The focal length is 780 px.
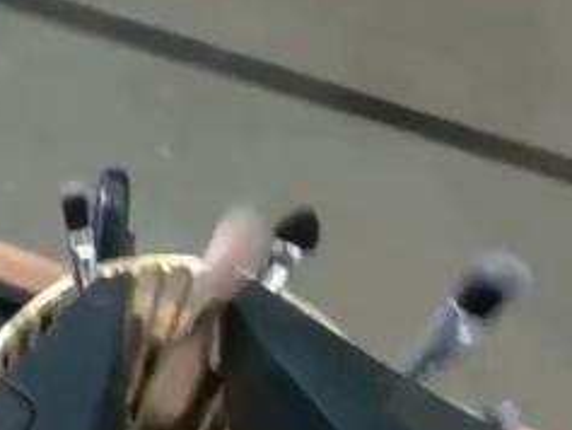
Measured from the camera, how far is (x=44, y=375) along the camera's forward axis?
0.07 m

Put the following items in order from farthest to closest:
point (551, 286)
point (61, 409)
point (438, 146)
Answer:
1. point (438, 146)
2. point (551, 286)
3. point (61, 409)

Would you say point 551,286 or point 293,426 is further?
point 551,286

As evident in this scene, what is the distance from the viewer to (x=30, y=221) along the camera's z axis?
4.117 ft

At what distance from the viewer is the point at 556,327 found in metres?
1.43

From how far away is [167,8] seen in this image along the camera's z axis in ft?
5.44

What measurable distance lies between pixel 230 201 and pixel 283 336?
1.31 metres

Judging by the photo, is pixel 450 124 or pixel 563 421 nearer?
pixel 563 421

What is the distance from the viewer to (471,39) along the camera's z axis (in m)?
1.85

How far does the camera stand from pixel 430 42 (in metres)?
1.80

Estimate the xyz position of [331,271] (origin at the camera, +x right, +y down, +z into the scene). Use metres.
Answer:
(0.069, 0.094, 1.369)

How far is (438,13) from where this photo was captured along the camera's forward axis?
1879mm

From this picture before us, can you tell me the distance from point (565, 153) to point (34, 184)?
1046mm

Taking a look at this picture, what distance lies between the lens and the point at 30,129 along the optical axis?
4.484 feet

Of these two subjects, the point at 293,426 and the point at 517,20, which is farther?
the point at 517,20

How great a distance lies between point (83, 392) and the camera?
71 mm

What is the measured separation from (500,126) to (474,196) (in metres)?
0.21

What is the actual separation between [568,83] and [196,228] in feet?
3.10

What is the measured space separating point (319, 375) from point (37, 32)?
1.57 meters

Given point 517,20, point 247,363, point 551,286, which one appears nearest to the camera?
point 247,363

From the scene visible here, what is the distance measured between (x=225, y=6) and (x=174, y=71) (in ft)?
0.81

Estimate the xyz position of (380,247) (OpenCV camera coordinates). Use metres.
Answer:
(0.153, 0.055, 1.429)

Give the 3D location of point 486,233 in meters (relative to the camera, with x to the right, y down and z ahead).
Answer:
(0.345, 0.030, 1.515)
